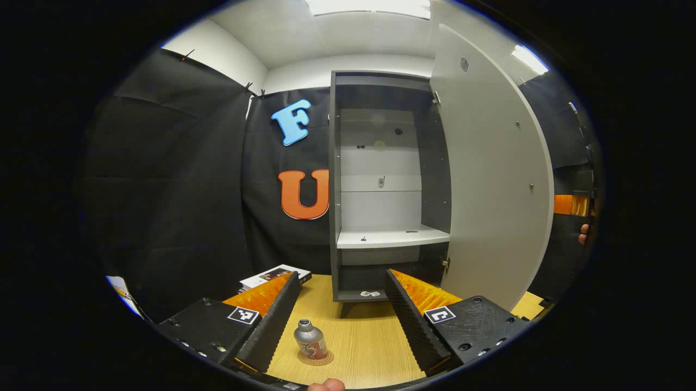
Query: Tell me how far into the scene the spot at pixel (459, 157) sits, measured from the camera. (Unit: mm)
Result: 380 mm
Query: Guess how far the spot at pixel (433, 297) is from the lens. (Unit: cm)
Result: 9 cm
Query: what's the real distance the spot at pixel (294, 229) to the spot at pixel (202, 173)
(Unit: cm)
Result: 58 cm
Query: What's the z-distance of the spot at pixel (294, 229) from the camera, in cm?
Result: 86 cm
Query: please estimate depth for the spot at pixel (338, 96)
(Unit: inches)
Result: 20 in
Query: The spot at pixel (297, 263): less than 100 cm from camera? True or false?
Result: true
